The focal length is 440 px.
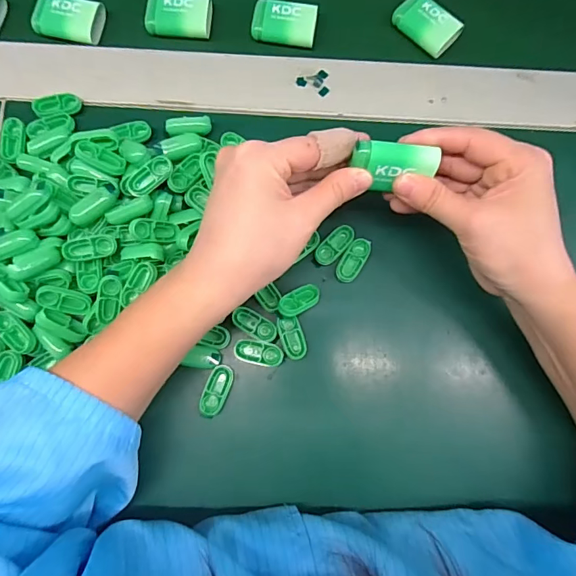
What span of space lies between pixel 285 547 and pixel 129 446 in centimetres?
10.6

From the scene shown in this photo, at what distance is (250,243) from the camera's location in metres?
0.23

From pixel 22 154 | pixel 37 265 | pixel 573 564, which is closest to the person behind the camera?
pixel 573 564

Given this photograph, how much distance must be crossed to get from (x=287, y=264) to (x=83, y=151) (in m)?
0.17

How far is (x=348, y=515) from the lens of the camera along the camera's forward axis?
28.1 cm

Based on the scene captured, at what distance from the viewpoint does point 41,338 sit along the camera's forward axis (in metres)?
0.30

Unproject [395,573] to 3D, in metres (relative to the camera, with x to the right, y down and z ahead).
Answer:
(0.056, 0.149, 0.228)

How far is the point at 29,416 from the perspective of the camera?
0.23 metres

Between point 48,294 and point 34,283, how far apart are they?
0.01 m

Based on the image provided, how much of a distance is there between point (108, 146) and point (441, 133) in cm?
22.5

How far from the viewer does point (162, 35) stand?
1.157ft

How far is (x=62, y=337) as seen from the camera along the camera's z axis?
0.985 feet

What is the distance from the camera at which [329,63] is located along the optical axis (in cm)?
35.1

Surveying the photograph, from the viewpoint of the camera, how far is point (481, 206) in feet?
0.82

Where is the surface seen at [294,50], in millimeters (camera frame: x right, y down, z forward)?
(5, -194, 355)

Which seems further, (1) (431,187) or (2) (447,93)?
(2) (447,93)

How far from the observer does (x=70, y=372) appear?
9.38 inches

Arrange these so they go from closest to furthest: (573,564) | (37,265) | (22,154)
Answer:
1. (573,564)
2. (37,265)
3. (22,154)

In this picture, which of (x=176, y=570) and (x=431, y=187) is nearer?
(x=176, y=570)

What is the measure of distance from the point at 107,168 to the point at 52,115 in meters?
0.07

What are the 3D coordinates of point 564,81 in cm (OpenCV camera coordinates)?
(22.2, -16.5, 35.0)

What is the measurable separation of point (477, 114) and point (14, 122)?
14.09 inches
